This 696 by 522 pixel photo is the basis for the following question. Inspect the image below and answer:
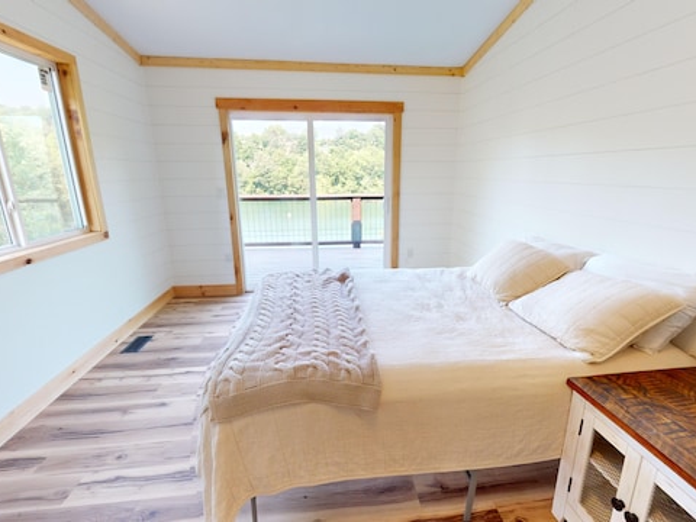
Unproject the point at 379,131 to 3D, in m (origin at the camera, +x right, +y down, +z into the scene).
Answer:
(0.36, -1.45, 3.95)

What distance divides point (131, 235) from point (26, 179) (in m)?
0.98

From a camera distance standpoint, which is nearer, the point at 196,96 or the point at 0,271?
the point at 0,271

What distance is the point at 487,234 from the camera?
3.30 m

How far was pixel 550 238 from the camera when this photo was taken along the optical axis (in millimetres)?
2435

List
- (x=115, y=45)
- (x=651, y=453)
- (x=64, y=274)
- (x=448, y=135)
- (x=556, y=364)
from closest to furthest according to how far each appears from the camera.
(x=651, y=453), (x=556, y=364), (x=64, y=274), (x=115, y=45), (x=448, y=135)

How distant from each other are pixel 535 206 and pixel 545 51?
1059mm

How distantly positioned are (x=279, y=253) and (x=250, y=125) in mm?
2338

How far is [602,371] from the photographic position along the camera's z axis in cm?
135

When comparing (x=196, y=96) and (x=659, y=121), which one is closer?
(x=659, y=121)

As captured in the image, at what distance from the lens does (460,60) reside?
11.6ft

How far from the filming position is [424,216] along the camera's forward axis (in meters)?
4.08

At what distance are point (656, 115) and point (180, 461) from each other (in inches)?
111

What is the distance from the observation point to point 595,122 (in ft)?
6.53

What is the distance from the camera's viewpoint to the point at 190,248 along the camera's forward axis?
395 cm

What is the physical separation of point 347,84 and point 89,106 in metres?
2.24

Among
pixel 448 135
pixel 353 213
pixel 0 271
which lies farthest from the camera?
pixel 353 213

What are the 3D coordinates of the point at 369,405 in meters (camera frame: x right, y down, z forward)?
(0.08, 0.50, 1.23)

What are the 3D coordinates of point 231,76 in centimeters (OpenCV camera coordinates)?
(-114, -182, 355)

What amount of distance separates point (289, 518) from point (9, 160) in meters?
2.49

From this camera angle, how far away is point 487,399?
4.27ft

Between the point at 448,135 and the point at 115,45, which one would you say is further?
the point at 448,135

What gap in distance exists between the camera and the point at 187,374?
2475 mm
